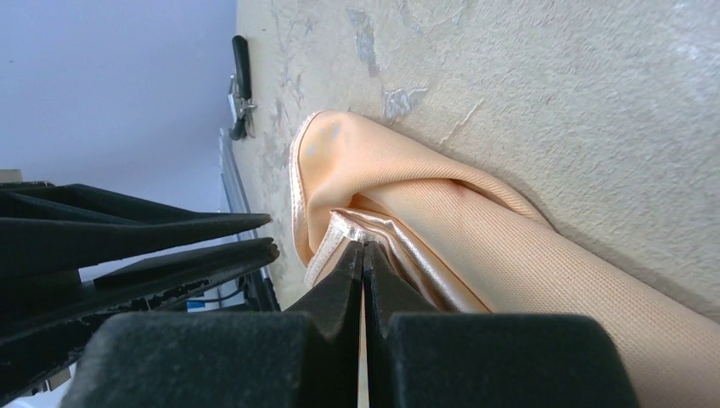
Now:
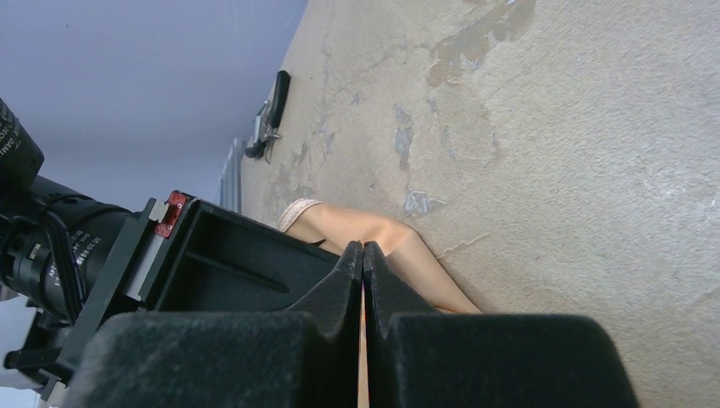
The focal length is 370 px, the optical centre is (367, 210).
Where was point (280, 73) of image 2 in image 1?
[235, 39]
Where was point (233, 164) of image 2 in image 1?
[227, 154]
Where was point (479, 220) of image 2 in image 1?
[468, 89]
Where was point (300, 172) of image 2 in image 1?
[282, 132]
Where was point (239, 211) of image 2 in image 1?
[243, 200]
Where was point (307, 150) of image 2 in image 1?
[282, 106]
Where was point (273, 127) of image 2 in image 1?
[246, 98]
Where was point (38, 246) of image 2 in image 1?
moved
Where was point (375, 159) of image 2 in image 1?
[344, 79]
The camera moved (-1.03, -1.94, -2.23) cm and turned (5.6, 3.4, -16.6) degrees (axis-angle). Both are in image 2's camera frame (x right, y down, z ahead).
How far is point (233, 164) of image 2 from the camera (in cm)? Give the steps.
Match in image 1: (227, 154)
Lens distortion: small
With the camera's turn undone = (227, 154) rotated by (-5.6, -3.4, 16.6) degrees = (221, 148)
Shift in y = 148 - 164 = -16 px
Pixels from centre = 148 - 210 = -62 px
Depth = (focal length × move down - pixels from centre × move ahead) / shift = (370 × (-1.94) - (-62) × (-2.23)) / (-16) = (-717.8 - 138.26) / (-16) = -856.06 / (-16) = 53.5 cm
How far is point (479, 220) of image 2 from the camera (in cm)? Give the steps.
Match in image 1: (468, 89)
Lens distortion: small
With the camera's turn undone = (468, 89) rotated by (-5.6, -3.4, 16.6) degrees = (467, 158)
Shift in y = 158 - 220 = -62 px
Pixels from centre = 158 - 210 = -52 px
Depth = (focal length × move down - pixels from centre × move ahead) / shift = (370 × (-1.94) - (-52) × (-2.23)) / (-62) = (-717.8 - 115.96) / (-62) = -833.76 / (-62) = 13.4 cm
